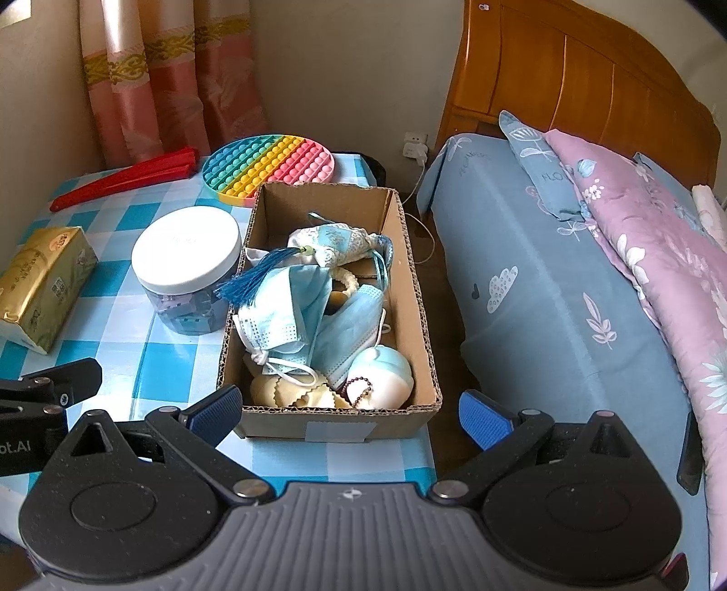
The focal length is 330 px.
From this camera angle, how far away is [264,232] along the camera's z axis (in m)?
0.335

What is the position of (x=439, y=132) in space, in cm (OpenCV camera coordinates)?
(30.0, -62.1, 102.0)

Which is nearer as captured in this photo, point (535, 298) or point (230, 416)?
point (230, 416)

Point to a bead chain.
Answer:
(358, 389)

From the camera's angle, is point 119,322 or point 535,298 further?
point 535,298

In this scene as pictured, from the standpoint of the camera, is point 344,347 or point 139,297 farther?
point 139,297

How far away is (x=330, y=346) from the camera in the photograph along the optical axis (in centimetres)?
24.8

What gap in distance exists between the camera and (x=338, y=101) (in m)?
1.010

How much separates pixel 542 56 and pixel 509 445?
47.78 inches

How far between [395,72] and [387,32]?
0.156m

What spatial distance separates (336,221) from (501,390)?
0.518 metres

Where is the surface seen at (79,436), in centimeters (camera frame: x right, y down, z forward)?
(-6.9, 3.1, 6.1)

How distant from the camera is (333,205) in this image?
333 millimetres

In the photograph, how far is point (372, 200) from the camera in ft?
1.092

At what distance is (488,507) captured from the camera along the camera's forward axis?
0.049 m

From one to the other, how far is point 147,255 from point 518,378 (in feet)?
2.085

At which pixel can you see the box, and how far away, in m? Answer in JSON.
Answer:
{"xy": [414, 291], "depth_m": 0.242}

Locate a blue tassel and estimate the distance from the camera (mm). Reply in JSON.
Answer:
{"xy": [254, 282], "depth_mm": 235}

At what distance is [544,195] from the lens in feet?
2.364

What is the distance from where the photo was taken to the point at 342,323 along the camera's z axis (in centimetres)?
25.8
